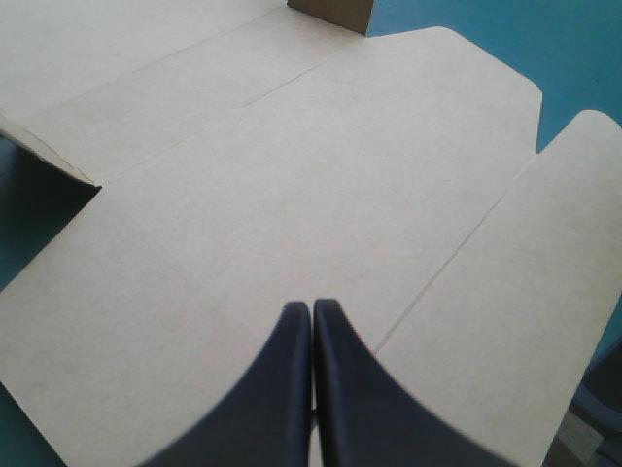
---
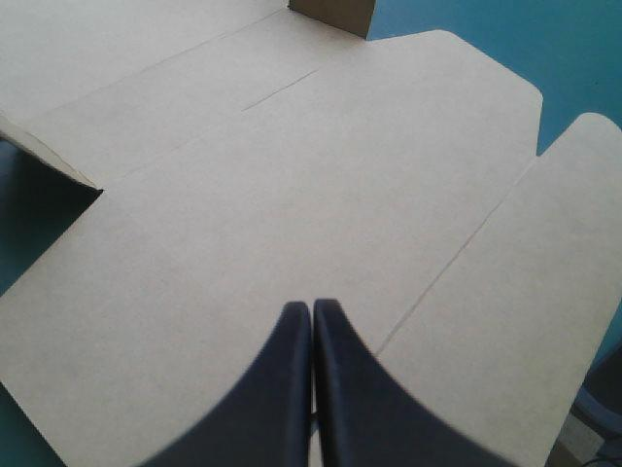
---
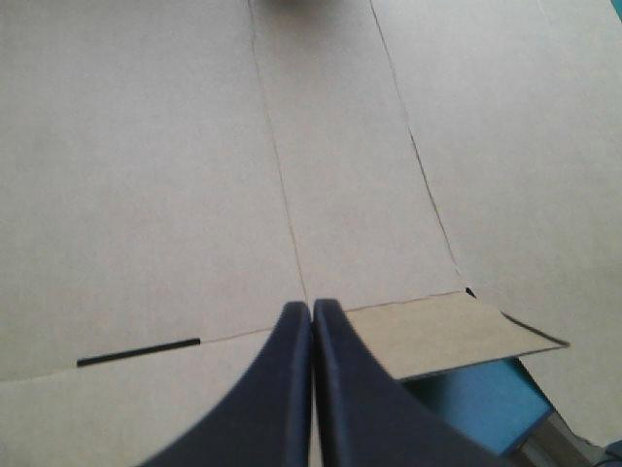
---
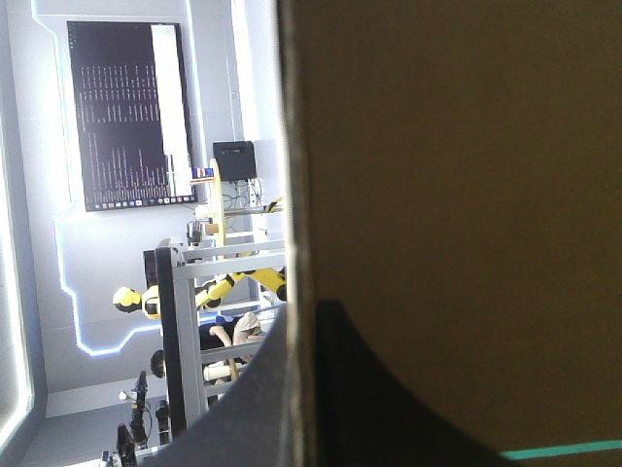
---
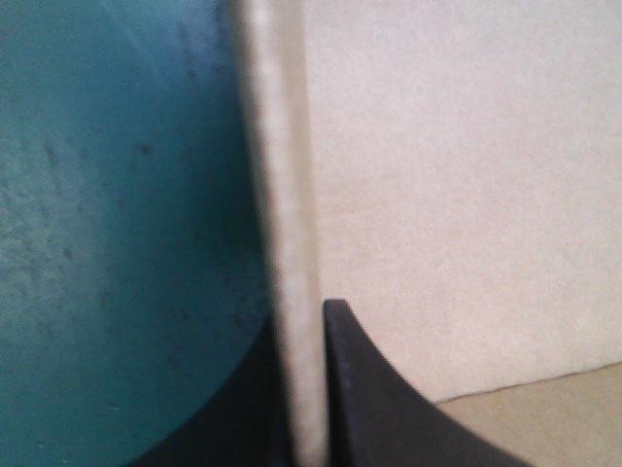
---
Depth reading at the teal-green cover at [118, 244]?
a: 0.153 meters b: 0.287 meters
a
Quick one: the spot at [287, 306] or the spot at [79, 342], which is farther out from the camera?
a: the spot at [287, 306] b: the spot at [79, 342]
b
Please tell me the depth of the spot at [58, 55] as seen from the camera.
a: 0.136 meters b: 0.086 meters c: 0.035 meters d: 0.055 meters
a
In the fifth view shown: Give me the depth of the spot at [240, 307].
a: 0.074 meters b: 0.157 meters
b
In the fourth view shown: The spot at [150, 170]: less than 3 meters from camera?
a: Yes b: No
b
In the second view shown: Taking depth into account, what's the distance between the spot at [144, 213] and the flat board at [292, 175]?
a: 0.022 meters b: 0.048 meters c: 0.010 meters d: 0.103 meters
d
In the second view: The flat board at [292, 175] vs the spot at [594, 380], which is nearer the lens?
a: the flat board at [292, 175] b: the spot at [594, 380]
b
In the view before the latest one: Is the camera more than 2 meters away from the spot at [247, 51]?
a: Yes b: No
a
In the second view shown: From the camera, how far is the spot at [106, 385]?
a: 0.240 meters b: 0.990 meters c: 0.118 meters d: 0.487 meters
a
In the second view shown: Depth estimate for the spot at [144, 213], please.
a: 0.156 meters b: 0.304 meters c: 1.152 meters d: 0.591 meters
b
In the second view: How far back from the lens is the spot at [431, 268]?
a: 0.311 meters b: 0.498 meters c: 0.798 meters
a
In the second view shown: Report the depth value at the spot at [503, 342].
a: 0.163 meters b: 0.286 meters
b
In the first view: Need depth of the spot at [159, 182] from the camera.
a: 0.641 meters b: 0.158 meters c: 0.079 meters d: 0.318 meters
d
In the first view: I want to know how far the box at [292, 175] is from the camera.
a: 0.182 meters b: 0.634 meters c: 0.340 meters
c
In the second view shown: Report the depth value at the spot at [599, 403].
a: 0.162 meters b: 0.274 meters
b
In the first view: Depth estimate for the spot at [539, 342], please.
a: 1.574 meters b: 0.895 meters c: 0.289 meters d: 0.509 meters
c
